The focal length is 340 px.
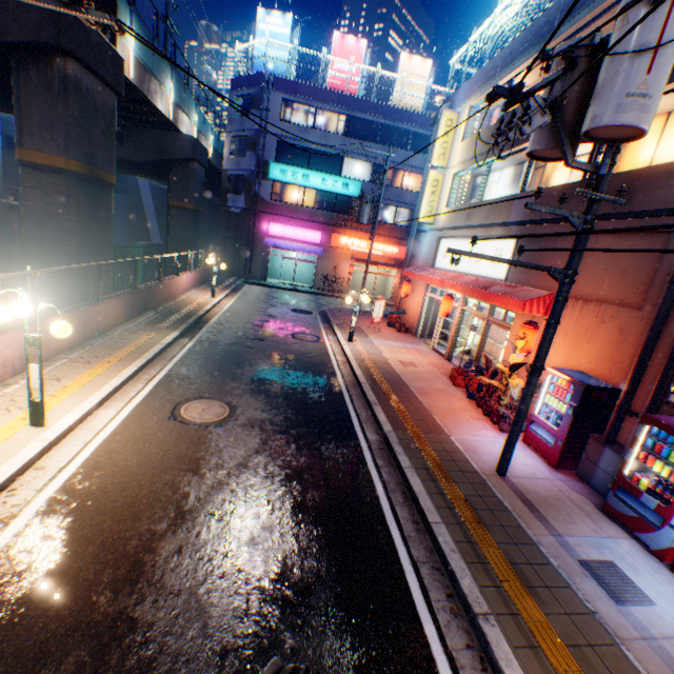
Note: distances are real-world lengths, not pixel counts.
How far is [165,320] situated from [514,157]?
14.9 metres

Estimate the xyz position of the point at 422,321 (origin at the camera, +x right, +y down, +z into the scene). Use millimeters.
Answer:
(4692, -835, 18422)

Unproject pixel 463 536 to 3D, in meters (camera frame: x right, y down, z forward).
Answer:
(1.95, 3.07, 5.19)

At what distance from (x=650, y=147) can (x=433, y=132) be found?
42.2 feet

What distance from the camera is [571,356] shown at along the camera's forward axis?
28.0 feet

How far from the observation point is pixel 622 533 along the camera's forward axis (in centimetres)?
591

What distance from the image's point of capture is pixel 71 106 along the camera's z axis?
33.7ft

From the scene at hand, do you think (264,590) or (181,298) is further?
(181,298)

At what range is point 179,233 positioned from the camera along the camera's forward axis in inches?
944

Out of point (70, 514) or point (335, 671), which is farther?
point (70, 514)

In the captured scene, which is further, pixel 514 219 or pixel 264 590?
pixel 514 219

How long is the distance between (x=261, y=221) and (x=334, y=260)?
23.2 ft

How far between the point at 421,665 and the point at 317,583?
1386mm

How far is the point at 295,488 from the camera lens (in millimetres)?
5867

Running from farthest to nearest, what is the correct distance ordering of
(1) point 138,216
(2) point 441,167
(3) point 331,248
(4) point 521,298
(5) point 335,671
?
(1) point 138,216 > (3) point 331,248 > (2) point 441,167 > (4) point 521,298 > (5) point 335,671

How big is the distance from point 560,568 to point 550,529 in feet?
2.76

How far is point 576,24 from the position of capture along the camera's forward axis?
989cm

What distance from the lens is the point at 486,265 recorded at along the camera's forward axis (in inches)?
517

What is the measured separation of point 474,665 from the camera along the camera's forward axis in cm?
369

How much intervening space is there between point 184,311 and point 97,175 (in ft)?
19.2

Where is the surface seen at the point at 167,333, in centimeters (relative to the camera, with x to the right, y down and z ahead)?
(-598, -13, 1191)

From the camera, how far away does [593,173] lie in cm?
557

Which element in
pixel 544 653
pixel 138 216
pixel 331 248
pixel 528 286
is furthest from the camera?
pixel 138 216
